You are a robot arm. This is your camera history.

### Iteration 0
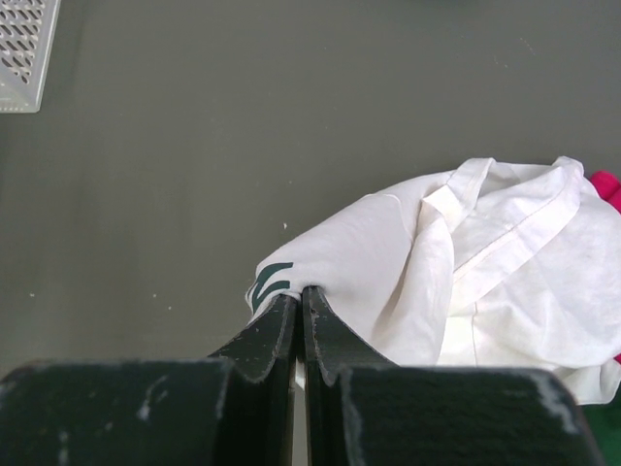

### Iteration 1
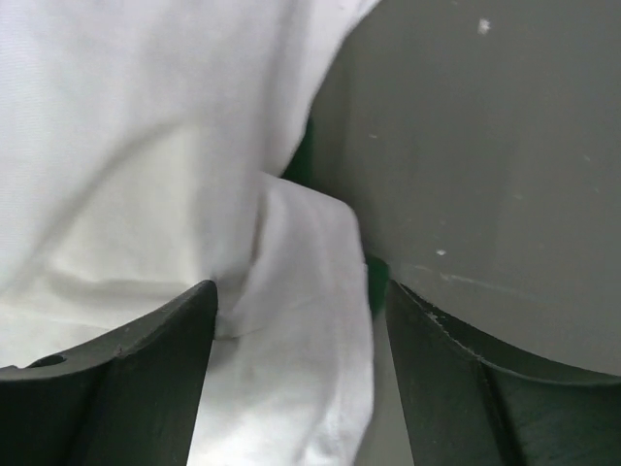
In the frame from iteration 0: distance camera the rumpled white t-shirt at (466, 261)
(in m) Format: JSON {"estimate_m": 0.332}
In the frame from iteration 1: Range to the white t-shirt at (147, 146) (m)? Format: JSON {"estimate_m": 0.142}
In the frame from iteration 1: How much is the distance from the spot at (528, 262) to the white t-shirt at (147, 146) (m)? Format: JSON {"estimate_m": 0.181}
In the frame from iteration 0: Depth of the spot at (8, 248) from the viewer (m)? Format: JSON {"estimate_m": 0.412}
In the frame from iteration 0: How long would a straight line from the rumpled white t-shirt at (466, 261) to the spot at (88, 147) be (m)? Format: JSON {"estimate_m": 0.432}
